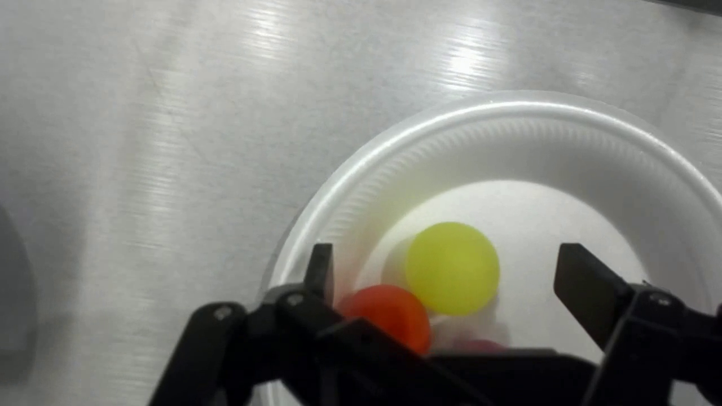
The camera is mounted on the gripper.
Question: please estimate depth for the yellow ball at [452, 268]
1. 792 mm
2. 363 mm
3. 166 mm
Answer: 3

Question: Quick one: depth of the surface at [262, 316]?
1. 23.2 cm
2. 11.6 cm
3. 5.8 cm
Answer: 2

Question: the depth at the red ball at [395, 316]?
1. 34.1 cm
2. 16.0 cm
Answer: 2

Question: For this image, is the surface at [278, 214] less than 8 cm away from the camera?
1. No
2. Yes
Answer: 1

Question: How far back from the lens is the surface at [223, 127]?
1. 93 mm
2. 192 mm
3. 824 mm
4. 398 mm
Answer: 2

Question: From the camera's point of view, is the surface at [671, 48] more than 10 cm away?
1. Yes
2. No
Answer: 1

